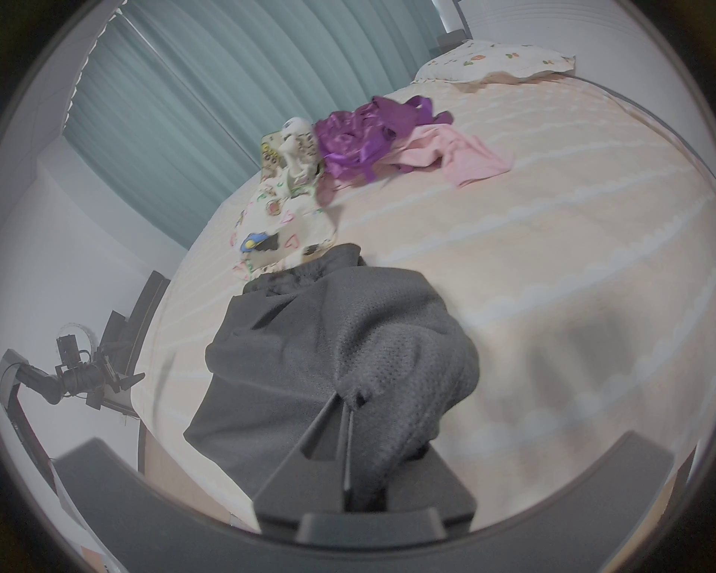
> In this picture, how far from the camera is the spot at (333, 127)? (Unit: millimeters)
252 mm.
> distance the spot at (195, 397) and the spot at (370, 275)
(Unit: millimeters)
328 mm.
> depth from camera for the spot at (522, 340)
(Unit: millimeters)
95 mm.
